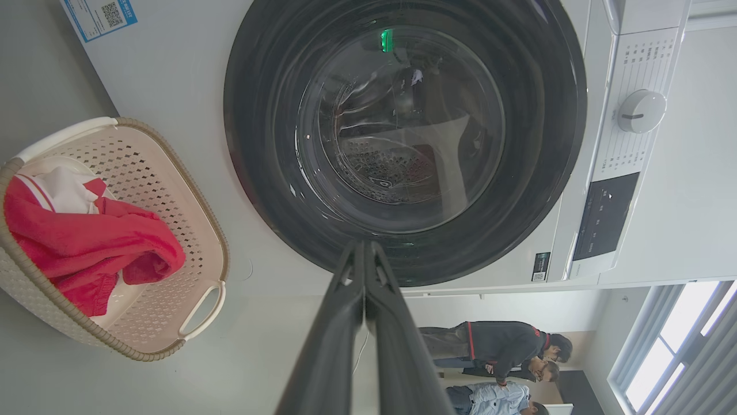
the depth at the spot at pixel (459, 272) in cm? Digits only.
39.3
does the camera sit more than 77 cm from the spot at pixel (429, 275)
No.
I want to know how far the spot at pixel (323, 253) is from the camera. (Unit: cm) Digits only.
42.2
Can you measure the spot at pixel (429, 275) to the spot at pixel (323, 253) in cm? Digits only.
15.7
